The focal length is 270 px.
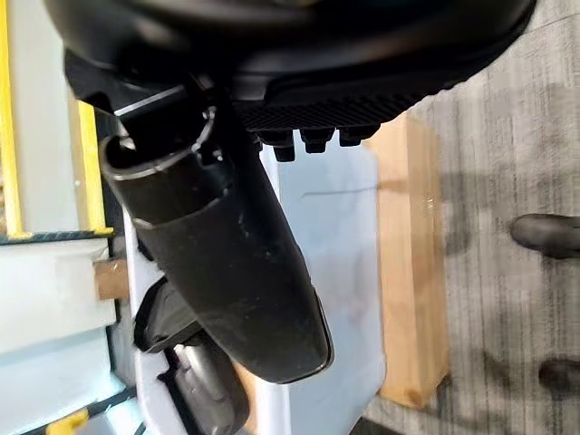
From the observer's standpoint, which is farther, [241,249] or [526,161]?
[526,161]

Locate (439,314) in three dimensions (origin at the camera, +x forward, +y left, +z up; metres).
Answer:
(0.568, -0.310, -0.183)

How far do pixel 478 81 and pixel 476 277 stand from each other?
0.41m

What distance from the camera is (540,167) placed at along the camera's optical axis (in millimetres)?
508

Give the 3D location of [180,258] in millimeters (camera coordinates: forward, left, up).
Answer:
(65, 25, -8)

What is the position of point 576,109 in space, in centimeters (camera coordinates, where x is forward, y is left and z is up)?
(47.0, -50.3, 20.4)

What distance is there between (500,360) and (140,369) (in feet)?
2.36

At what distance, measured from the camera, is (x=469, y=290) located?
1.938 feet

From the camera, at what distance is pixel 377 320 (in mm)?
503

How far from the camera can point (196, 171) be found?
0.06m

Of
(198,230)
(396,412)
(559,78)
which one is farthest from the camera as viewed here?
(396,412)

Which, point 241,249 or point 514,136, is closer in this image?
point 241,249

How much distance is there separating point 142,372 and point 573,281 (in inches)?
32.00

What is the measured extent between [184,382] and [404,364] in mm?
393

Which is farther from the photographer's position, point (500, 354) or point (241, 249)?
point (500, 354)

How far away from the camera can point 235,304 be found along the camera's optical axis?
0.244 ft

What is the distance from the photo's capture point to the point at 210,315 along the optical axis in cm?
7.6

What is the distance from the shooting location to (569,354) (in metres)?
0.48

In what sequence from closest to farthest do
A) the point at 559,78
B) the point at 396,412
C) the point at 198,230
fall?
1. the point at 198,230
2. the point at 559,78
3. the point at 396,412

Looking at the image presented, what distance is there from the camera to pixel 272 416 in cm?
28.1

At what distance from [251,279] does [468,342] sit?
2.288 ft

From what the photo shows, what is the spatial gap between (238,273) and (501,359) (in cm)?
70.5

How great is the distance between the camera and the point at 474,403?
1.928 feet
